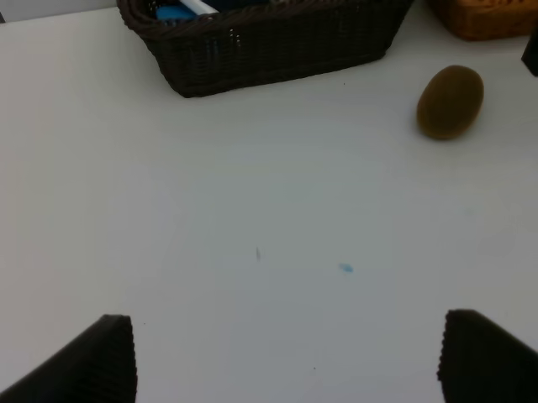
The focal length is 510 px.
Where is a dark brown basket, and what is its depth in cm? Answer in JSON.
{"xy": [212, 54], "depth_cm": 47.2}
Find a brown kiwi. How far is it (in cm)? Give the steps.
Position in the image: (452, 96)
Endpoints: (424, 90), (476, 116)
Apparent span = sqrt((476 - 424)**2 + (116 - 90)**2) = 58 px
True span ~ 5.3 cm
Distance from the camera = focal length * true span / apparent span = 510 * 5.3 / 58 = 46.6 cm
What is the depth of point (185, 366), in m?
0.357
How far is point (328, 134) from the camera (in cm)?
49.8
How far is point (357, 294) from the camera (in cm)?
39.4
